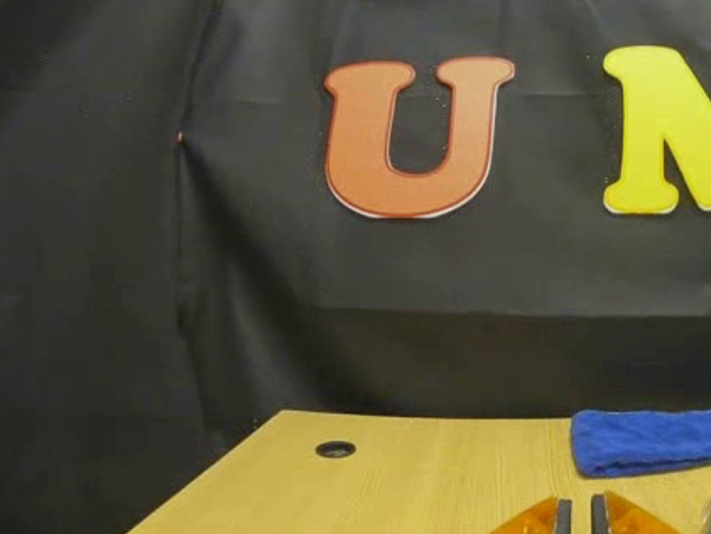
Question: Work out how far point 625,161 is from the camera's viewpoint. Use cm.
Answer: Around 68.5 centimeters.

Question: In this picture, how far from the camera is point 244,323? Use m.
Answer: That's 0.922 meters.

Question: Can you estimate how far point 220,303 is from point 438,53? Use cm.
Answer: Best guess: 59.1 centimeters.

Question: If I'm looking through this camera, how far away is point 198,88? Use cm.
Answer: It's roughly 93.4 centimeters from the lens.

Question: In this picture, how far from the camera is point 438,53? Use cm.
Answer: The depth is 82.2 centimeters.

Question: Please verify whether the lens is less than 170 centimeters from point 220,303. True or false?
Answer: True.

